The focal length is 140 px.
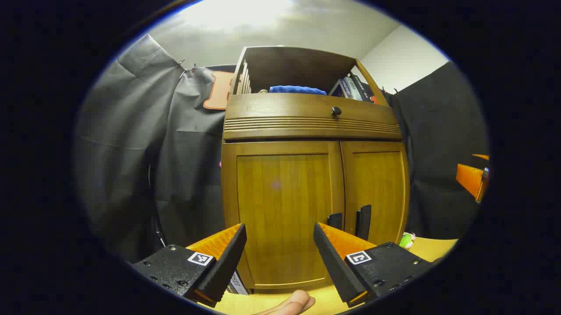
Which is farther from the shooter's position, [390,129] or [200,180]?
[200,180]

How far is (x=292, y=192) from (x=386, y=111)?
0.44 meters

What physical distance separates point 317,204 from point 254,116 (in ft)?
0.89

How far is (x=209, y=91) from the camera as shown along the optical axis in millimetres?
652

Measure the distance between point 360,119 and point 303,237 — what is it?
0.38m

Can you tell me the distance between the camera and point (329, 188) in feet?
0.96

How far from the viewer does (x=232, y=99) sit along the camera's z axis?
323 millimetres

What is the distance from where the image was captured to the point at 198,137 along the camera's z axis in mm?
591

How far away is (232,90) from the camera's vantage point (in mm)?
345

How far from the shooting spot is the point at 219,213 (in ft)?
1.98

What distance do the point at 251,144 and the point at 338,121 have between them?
226 millimetres

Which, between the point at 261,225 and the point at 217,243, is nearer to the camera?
the point at 217,243

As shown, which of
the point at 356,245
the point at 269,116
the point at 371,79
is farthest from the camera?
the point at 371,79

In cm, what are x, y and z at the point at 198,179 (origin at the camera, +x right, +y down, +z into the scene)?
(-37.8, 10.3, 57.4)

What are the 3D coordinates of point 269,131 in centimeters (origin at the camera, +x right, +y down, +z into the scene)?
(-2.1, -7.0, 30.5)

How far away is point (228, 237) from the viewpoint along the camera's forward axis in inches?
4.30

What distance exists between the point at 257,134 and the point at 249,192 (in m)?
0.14

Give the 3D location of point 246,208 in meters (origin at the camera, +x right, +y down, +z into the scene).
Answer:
(-0.067, 0.115, 0.268)

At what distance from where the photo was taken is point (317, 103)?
1.112ft

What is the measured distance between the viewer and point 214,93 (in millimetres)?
660

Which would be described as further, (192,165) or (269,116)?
(192,165)

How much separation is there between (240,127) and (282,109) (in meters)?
0.11

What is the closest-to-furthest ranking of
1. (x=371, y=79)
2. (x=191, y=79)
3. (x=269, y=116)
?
(x=269, y=116) < (x=371, y=79) < (x=191, y=79)
